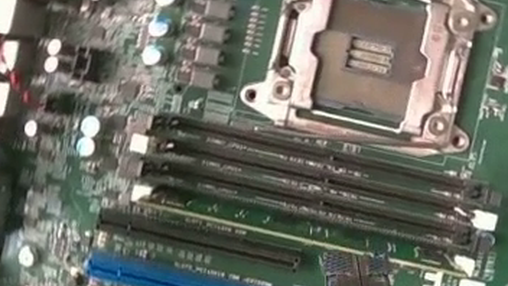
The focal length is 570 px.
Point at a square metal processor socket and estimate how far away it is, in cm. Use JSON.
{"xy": [371, 49], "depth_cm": 25.7}
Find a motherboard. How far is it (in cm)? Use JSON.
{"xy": [316, 48], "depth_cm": 25.5}
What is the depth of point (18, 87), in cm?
24.9
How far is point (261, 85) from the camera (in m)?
0.256
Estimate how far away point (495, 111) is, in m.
0.259
